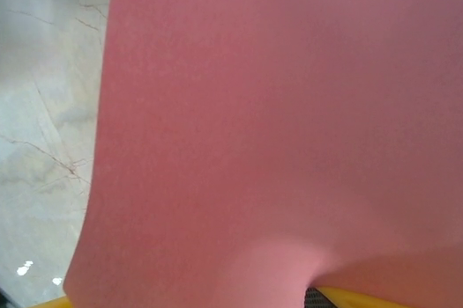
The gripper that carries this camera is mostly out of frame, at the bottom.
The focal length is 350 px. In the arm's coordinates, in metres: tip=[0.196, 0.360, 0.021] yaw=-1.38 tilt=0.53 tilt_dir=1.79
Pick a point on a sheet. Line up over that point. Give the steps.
Sheet: at (285, 120)
Going straight down, the gripper lands at: (215, 303)
Offset right in the picture ~ 0.012 m
Offset up in the picture ~ 0.050 m
Picture right, in the arm's axes = (cos(yaw), sin(yaw)) = (cos(-1.38), sin(-1.38)) = (0.190, -0.982)
Picture up, in the arm's axes = (-sin(yaw), cos(yaw)) = (0.982, 0.190)
Move = offset right * picture right + offset up * picture up = 0.012 * (0.190, -0.982) + 0.050 * (0.982, 0.190) = (0.051, -0.002) m
Goal = tip + move = (0.196, 0.360) + (0.051, -0.002) = (0.247, 0.358) m
Length of the move = sqrt(0.051**2 + (-0.002)**2) = 0.051 m
Lined up before moving (within 0.02 m)? 0.051 >= 0.02, so no
